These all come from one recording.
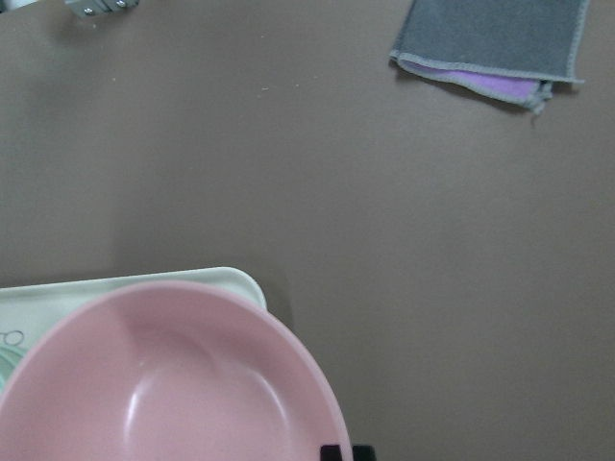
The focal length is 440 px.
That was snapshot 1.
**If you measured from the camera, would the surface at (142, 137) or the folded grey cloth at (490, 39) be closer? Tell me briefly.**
Closer: the folded grey cloth at (490, 39)

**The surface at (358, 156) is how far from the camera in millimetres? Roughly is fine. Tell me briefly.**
Roughly 350 mm.

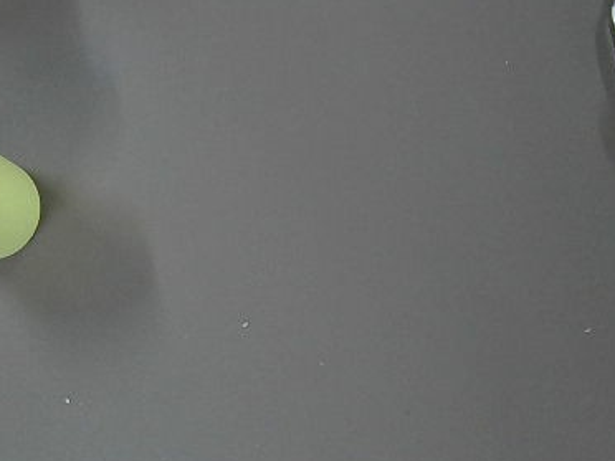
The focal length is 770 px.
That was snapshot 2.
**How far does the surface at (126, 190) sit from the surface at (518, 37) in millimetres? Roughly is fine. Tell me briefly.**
approx 229 mm

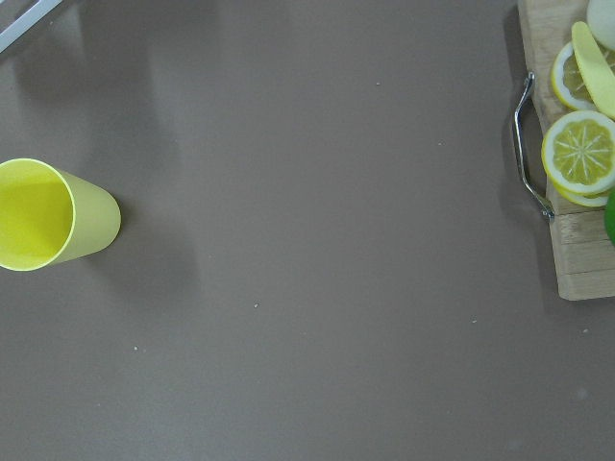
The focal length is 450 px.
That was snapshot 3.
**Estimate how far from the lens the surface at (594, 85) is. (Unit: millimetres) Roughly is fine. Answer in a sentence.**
It's 323 mm away.

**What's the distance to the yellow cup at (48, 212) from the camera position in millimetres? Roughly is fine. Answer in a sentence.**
The camera is 356 mm from the yellow cup at (48, 212).

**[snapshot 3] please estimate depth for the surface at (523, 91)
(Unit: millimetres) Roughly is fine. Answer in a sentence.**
It's 351 mm away.

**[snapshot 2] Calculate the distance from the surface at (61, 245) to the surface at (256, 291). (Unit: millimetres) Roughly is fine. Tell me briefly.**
Roughly 115 mm.

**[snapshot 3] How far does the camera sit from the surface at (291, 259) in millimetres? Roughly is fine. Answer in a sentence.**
It's about 363 mm away.

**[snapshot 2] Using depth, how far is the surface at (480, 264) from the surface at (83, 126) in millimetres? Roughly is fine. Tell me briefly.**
Somewhere around 231 mm.

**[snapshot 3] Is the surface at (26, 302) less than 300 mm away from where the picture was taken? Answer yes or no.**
No.

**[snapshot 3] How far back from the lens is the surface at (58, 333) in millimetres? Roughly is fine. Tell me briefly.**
Looks like 378 mm.

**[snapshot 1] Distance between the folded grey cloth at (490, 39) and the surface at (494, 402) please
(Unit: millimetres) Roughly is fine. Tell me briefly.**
266 mm or so.

